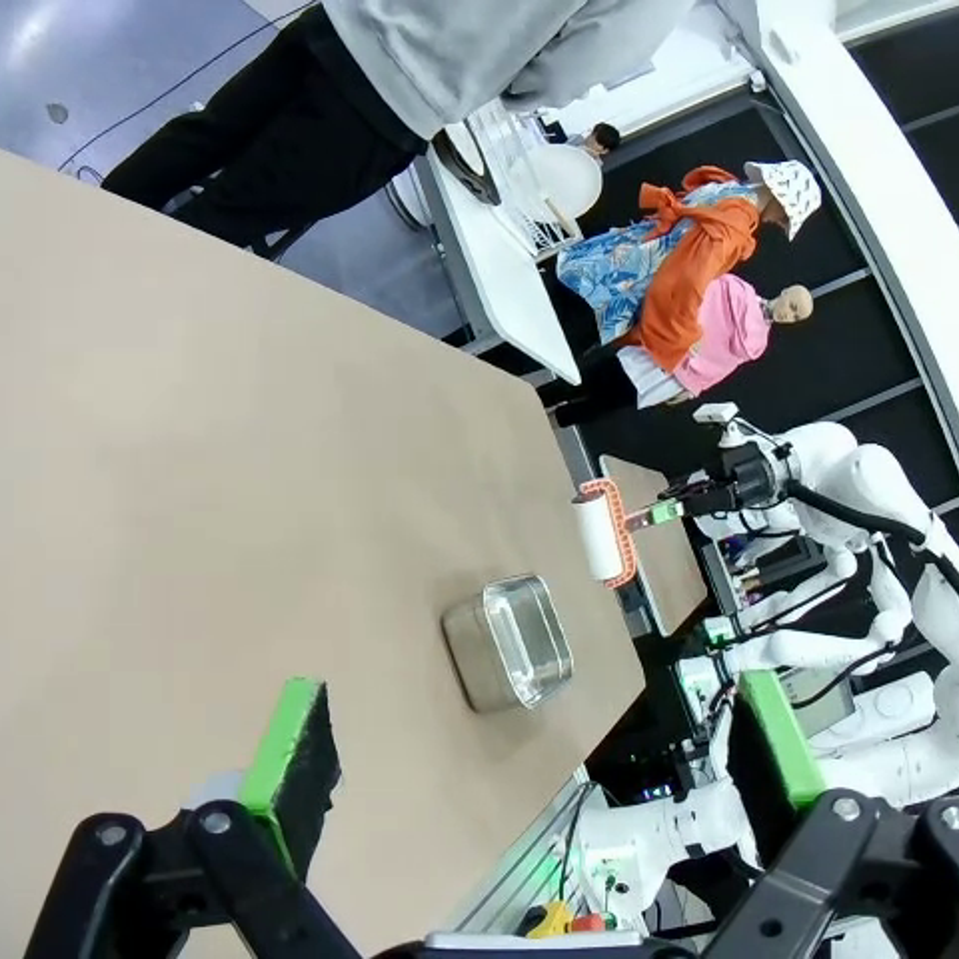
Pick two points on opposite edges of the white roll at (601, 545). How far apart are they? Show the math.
True size: about 9.7 cm
Edge pixels: (589, 501), (610, 578)
Size in pixels = sqrt((610 - 589)^2 + (578 - 501)^2) = 80 px
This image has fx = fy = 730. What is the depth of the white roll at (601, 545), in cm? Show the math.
Depth = focal length * true size / size in pixels = 730 * 9.7 / 80 = 88.5 cm
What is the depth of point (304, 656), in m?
0.49
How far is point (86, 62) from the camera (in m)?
1.59
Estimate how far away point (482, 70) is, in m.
1.13
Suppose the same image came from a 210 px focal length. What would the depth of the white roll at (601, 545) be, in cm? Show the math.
Depth = focal length * true size / size in pixels = 210 * 9.7 / 80 = 25.5 cm
